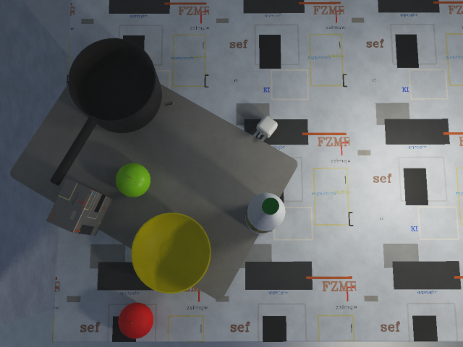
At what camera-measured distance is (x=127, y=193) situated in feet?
3.666

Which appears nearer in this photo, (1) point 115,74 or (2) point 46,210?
(1) point 115,74

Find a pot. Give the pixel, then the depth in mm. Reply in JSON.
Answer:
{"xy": [111, 92], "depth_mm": 1212}

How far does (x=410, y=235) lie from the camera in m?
1.155

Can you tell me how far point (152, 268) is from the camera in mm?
1129

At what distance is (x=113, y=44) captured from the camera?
114.2 cm

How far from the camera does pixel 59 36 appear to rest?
2.105 metres

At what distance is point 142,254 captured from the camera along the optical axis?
112.5 centimetres

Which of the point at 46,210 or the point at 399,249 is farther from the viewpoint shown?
the point at 46,210

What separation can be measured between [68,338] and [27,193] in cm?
68.9

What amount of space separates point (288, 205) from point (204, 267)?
0.818 feet

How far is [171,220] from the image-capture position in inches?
44.58

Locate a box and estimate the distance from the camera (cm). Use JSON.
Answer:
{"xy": [79, 209], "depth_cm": 99.9}

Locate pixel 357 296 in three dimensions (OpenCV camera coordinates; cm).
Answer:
(29.3, 28.8, 113.3)

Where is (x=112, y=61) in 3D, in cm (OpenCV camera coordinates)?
(-30.0, -28.4, 122.3)

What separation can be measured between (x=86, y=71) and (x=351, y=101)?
659 millimetres

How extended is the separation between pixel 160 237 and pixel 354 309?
1.587 ft

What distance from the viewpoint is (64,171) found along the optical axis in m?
1.044

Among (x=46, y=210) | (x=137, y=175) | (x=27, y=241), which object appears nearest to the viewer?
(x=137, y=175)
